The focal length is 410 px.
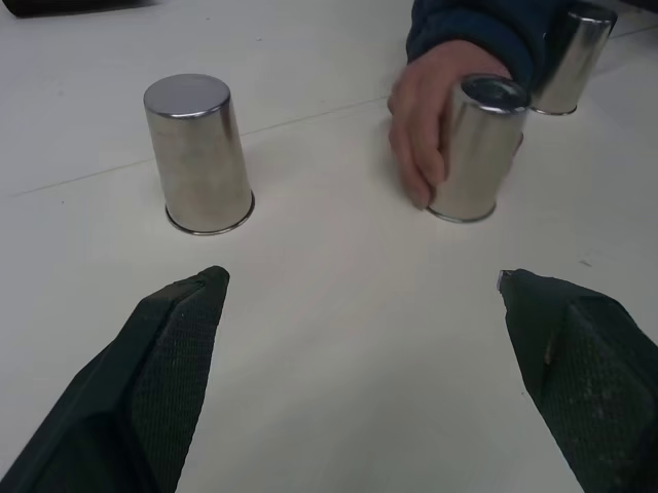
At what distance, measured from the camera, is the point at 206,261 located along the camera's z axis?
23.7cm

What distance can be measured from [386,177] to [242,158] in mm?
106

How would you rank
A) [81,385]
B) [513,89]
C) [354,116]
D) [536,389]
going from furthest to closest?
[354,116]
[513,89]
[536,389]
[81,385]

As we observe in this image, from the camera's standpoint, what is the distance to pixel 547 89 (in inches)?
14.29

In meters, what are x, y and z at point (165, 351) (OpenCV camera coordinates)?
(-0.027, 0.017, 0.068)

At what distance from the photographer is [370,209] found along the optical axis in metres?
0.274

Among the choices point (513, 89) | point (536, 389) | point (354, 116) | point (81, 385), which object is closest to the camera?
point (81, 385)

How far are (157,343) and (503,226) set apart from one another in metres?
0.254

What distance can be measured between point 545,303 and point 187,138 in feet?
0.625

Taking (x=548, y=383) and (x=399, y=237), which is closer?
(x=548, y=383)

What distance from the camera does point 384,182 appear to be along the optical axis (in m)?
0.292

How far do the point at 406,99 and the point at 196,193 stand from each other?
148 mm

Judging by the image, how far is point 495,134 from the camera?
0.767ft

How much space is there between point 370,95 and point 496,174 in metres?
0.162

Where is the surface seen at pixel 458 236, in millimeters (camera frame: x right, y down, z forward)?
(84, -7, 263)

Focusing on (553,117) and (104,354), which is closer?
(104,354)

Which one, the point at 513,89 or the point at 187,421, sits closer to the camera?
the point at 187,421

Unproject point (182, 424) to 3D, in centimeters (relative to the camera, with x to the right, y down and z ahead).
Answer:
(-2.7, 3.3, 7.4)

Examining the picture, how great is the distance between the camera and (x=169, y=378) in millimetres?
69

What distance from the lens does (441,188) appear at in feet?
0.869

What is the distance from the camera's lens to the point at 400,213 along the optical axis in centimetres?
27.4

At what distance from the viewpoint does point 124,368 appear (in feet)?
0.201
